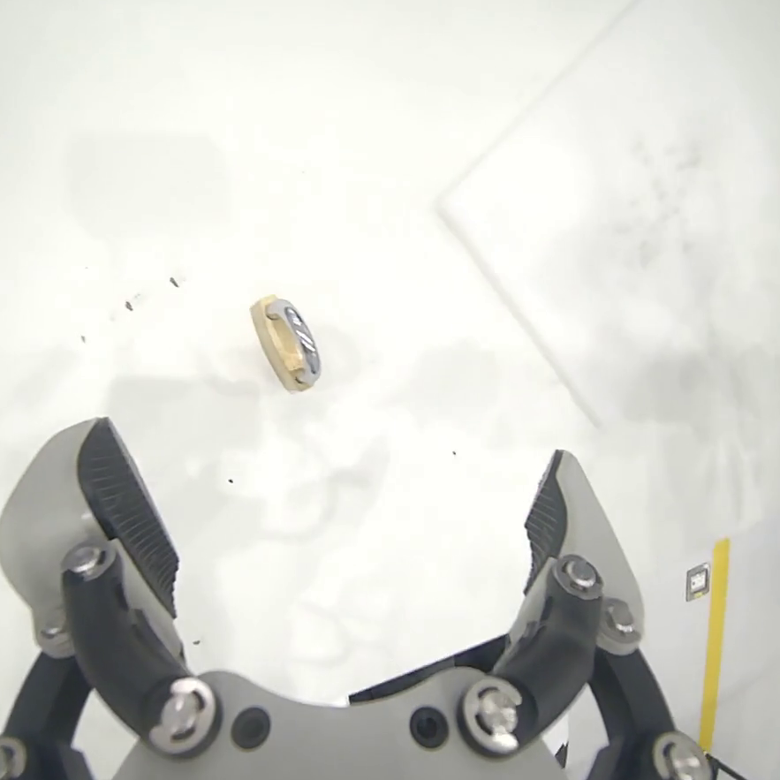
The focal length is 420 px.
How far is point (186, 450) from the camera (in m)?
0.216
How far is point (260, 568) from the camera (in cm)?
24.0
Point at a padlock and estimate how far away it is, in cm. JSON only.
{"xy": [288, 344], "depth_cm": 19.7}
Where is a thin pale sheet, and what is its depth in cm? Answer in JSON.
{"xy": [641, 217], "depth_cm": 29.0}
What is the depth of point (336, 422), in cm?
24.1
